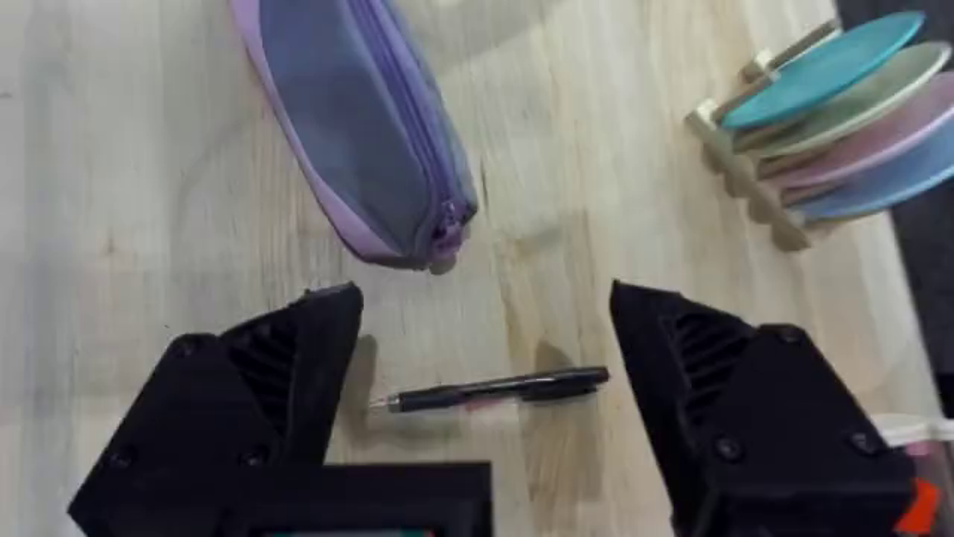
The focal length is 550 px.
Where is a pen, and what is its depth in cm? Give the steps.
Pixel: (500, 388)
Edge pixels: (375, 410), (608, 377)
Apparent size = sqrt((608 - 375)^2 + (410 - 377)^2) = 235 px
Real size ≈ 14.0 cm
Depth = focal length * real size / apparent size = 550 * 14.0 / 235 = 32.8 cm
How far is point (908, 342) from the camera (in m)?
0.40
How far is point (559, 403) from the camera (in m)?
0.33
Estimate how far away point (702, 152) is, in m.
0.39
